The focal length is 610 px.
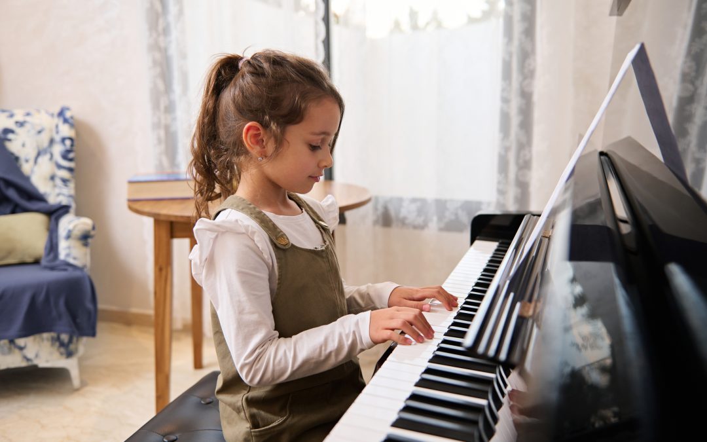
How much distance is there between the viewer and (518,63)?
6.88 ft

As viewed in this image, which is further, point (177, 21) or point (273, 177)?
point (177, 21)

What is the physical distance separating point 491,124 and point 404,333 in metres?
1.47

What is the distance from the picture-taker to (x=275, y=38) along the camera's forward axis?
8.02 ft

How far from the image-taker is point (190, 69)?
2607 millimetres

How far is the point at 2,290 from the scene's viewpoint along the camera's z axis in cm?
208

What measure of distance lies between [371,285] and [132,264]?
2.05m

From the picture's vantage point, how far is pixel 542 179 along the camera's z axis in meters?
2.13

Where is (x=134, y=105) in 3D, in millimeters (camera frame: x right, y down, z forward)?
(-1015, -537, 2809)

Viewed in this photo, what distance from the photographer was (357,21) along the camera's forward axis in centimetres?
229

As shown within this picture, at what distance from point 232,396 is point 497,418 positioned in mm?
572

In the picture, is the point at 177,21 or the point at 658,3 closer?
the point at 658,3

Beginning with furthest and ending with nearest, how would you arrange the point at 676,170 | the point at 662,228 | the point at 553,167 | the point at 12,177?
the point at 12,177
the point at 553,167
the point at 676,170
the point at 662,228

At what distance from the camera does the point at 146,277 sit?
295cm

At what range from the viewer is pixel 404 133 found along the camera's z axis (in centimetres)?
235

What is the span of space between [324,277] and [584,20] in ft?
4.65

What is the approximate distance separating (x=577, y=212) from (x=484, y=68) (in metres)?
1.28

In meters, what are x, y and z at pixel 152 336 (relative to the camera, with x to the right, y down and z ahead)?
(-0.94, 0.54, 2.84)

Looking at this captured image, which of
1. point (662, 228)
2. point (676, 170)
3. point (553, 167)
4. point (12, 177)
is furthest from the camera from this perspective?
point (12, 177)

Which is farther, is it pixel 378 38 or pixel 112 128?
pixel 112 128

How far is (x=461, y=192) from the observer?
2318 mm

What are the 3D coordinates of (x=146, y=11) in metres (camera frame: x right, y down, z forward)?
(-0.88, -0.89, 2.58)

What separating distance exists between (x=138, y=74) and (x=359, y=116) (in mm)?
1125
